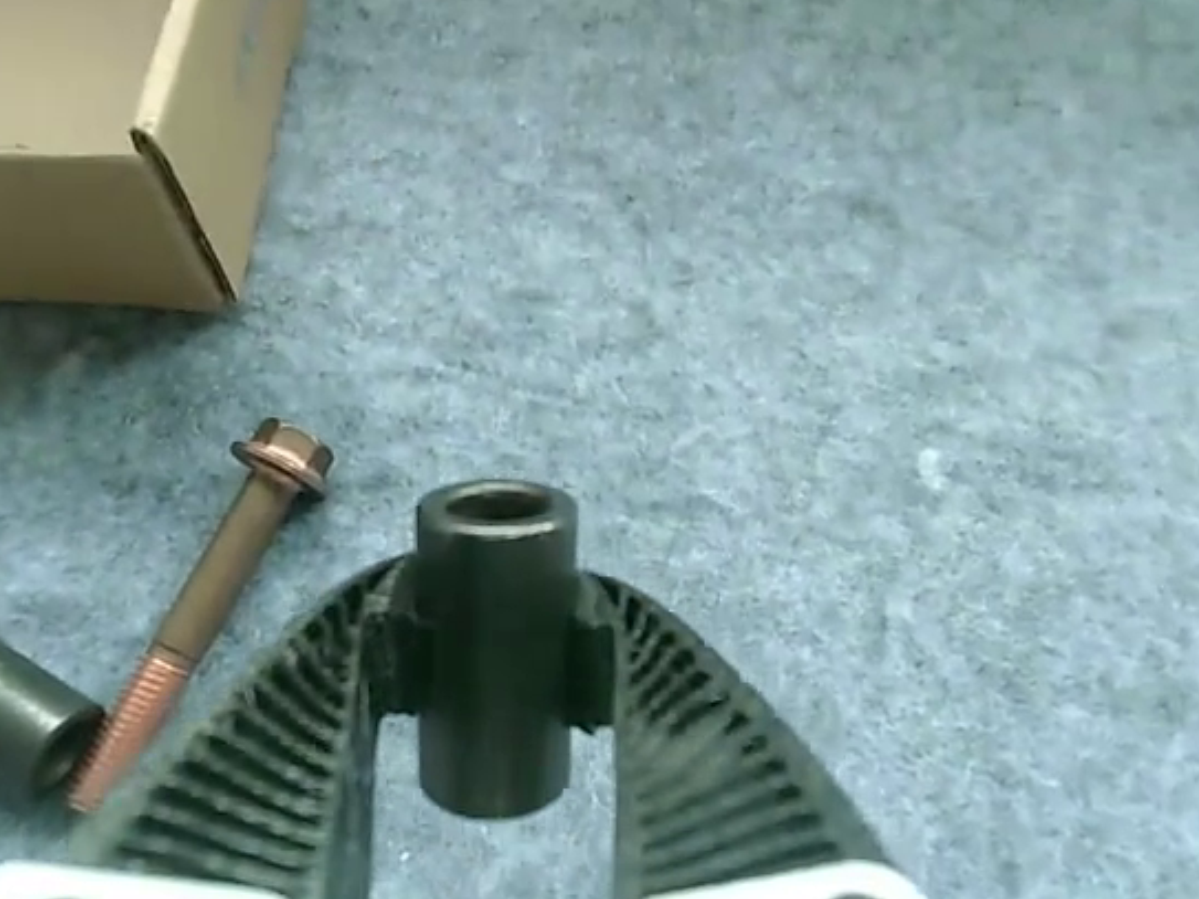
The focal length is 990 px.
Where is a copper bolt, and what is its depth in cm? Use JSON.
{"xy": [285, 460], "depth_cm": 18.5}
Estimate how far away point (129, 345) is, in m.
0.213
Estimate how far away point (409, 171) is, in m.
0.234
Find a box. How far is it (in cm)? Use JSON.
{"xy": [58, 47], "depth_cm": 24.7}
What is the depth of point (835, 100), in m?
0.244
